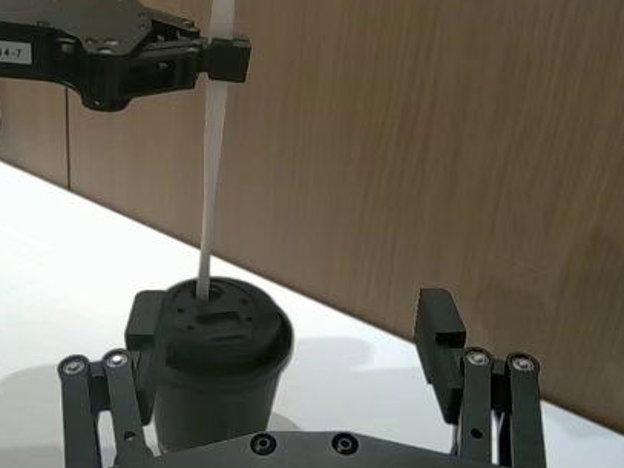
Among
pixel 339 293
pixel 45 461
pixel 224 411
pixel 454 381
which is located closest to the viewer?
pixel 454 381

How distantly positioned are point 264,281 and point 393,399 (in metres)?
0.187

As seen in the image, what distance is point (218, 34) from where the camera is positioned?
0.265 meters

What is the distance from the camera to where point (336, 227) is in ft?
1.764

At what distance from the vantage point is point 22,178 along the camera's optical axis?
0.726m

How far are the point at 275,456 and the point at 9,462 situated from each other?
12.43 inches

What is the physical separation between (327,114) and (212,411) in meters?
0.271

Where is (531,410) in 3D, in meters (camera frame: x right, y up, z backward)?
(0.049, -0.039, -0.144)

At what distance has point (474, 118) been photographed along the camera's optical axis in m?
0.441

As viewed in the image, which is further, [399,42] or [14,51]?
[399,42]

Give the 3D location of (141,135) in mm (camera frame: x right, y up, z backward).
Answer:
(-184, 106, -633)

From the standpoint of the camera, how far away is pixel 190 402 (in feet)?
1.065

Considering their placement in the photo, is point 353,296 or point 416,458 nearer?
point 416,458

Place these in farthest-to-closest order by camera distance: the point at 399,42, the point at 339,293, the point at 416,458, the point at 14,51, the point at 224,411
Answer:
the point at 339,293 → the point at 399,42 → the point at 224,411 → the point at 14,51 → the point at 416,458

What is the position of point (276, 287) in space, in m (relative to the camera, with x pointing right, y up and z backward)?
(-0.035, -0.051, -0.585)

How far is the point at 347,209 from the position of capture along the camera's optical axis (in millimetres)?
524

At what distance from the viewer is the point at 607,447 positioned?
44.2 cm

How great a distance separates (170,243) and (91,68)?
1.382 ft

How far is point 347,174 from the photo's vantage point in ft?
1.685

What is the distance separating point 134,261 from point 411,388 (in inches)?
11.44

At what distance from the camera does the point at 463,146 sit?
0.452 metres

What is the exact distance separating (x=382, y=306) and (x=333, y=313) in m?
0.046

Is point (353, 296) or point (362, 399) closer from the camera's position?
point (362, 399)
